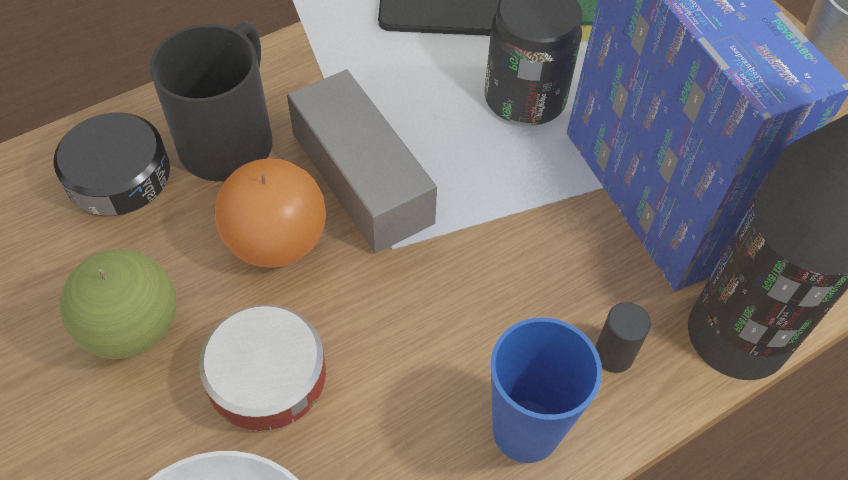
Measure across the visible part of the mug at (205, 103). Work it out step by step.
Actual size ≈ 7.7 cm
Edges: (162, 109), (264, 96)
Apparent size = √((264 − 162)² + (109 − 96)²) = 103 px
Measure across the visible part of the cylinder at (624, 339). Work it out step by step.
Actual size ≈ 2.8 cm
Edges: (603, 328), (640, 347)
Apparent size = √((640 − 603)² + (347 − 328)²) = 42 px
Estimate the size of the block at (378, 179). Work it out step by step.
Actual size ≈ 14.8 cm
Edges: (312, 84), (415, 233)
Apparent size = √((415 − 312)² + (233 − 84)²) = 181 px
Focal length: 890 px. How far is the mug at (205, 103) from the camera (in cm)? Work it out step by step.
Depth = focal length × actual size ÷ apparent size = 890 × 7.7 ÷ 103 = 66.5 cm
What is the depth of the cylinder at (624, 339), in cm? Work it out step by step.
Depth = focal length × actual size ÷ apparent size = 890 × 2.8 ÷ 42 = 59.3 cm
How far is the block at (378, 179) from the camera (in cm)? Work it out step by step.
Depth = focal length × actual size ÷ apparent size = 890 × 14.8 ÷ 181 = 72.8 cm
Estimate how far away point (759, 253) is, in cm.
54.0
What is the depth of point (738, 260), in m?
0.566
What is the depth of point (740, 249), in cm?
56.2
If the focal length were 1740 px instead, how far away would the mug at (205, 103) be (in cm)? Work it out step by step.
Depth = focal length × actual size ÷ apparent size = 1740 × 7.7 ÷ 103 = 130.1 cm
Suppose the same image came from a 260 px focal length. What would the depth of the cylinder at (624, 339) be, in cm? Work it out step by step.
Depth = focal length × actual size ÷ apparent size = 260 × 2.8 ÷ 42 = 17.3 cm
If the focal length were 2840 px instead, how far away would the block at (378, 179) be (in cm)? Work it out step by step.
Depth = focal length × actual size ÷ apparent size = 2840 × 14.8 ÷ 181 = 232.2 cm
